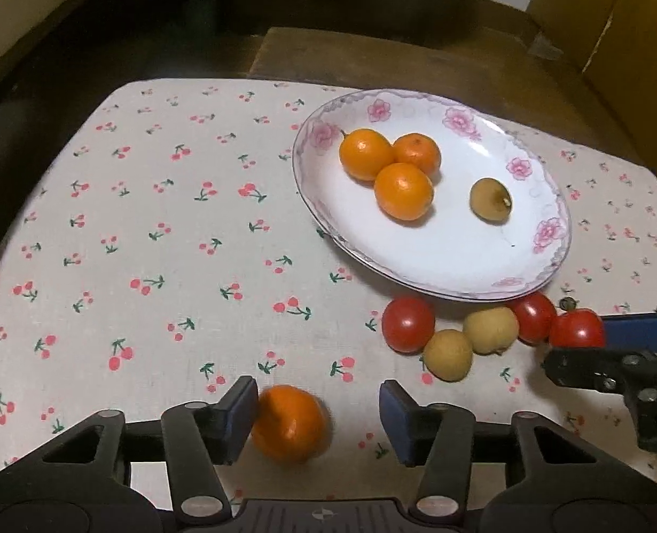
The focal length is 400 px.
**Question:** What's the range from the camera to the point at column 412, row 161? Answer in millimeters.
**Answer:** 250 mm.

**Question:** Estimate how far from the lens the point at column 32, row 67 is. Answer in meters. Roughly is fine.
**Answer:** 0.24 m.

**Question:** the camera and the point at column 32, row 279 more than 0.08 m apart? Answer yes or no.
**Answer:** Yes.

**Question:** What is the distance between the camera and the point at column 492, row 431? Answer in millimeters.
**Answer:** 91 mm.

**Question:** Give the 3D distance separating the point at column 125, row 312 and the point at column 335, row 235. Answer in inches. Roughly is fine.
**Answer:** 5 in.

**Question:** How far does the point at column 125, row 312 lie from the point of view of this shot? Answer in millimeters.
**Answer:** 194 mm.

